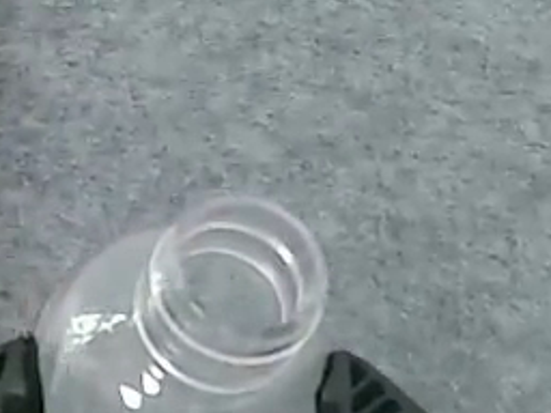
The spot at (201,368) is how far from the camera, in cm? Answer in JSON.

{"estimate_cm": 12.9}

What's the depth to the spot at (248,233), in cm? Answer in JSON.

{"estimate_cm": 13.5}

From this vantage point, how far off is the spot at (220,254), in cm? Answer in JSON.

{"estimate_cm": 13.3}

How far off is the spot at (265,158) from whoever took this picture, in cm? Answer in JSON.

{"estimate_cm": 34.8}

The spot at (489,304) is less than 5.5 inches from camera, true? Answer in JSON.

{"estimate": false}

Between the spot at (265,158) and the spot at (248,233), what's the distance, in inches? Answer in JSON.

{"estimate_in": 8.4}

